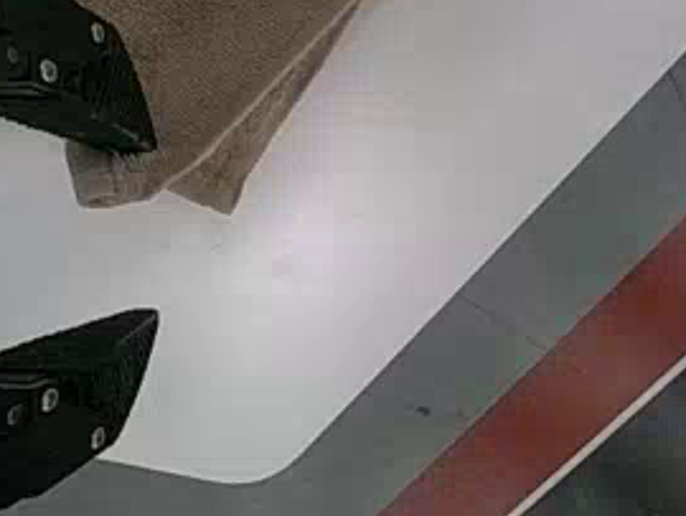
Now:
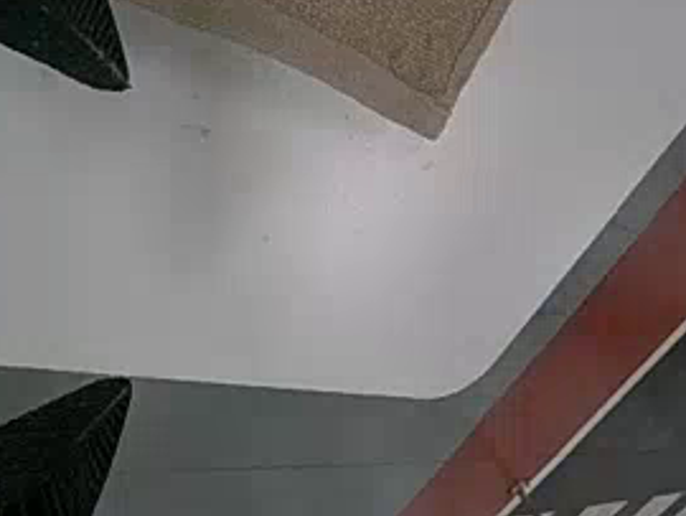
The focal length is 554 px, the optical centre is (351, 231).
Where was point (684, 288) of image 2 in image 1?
[589, 408]
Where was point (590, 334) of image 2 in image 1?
[493, 440]
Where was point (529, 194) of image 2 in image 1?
[333, 290]
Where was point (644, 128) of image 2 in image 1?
[452, 246]
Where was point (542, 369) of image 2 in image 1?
[441, 470]
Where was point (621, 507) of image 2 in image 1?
out of view
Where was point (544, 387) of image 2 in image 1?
[442, 489]
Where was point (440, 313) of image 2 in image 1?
[237, 393]
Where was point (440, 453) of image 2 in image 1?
out of view
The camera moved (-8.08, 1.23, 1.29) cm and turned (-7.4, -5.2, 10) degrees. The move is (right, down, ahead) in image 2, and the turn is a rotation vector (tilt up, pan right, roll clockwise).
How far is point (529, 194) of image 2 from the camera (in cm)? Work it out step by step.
Same point in image 1: (333, 290)
Lens distortion: small
Without the rotation = (333, 290) rotated by (7.4, 5.2, -10) degrees = (387, 216)
Shift in x = 387 − 529 = -142 px
Pixels from centre = 387 − 351 = 36 px
Depth = (focal length × move right − pixels from centre × move ahead) / shift = (554 × (-8.08) − 36 × 1.29) / (-142) = (-4476.32 − 46.44) / (-142) = -4522.76 / (-142) = 31.9 cm
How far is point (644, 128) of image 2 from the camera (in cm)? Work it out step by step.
Same point in image 1: (452, 246)
Lens distortion: small
Without the rotation = (452, 246) rotated by (7.4, 5.2, -10) degrees = (500, 151)
Shift in x = 500 − 644 = -144 px
Pixels from centre = 500 − 351 = 149 px
Depth = (focal length × move right − pixels from centre × move ahead) / shift = (554 × (-8.08) − 149 × 1.29) / (-144) = (-4476.32 − 192.21) / (-144) = -4668.53 / (-144) = 32.4 cm
